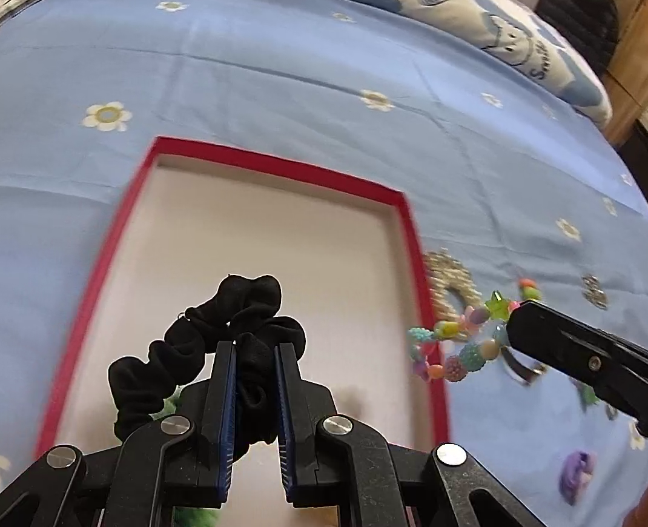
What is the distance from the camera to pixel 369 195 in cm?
31.9

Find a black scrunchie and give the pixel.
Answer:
[209,333]

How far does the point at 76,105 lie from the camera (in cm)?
27.8

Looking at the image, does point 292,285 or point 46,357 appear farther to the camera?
point 292,285

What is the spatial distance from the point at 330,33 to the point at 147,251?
0.514 m

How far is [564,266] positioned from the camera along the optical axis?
1.342ft

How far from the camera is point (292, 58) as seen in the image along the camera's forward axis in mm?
445

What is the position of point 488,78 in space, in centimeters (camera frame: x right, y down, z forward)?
(39.1, -40.6, 71.7)

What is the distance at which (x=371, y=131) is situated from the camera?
1.317 ft

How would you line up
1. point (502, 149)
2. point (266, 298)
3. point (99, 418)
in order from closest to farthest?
point (266, 298), point (99, 418), point (502, 149)

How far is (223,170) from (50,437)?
0.756ft

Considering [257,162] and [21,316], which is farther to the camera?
[257,162]

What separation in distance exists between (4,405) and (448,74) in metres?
0.768

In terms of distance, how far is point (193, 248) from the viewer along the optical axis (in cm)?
24.2

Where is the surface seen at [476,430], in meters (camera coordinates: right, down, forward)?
(0.116, 0.119, 0.239)

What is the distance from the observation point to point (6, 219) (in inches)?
7.63

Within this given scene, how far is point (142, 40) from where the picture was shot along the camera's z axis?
1.220ft

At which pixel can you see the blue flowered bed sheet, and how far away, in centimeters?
(246, 60), 40.7 centimeters

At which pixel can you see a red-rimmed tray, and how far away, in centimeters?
(410, 236), 29.7 centimeters

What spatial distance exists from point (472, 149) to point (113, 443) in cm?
50.6
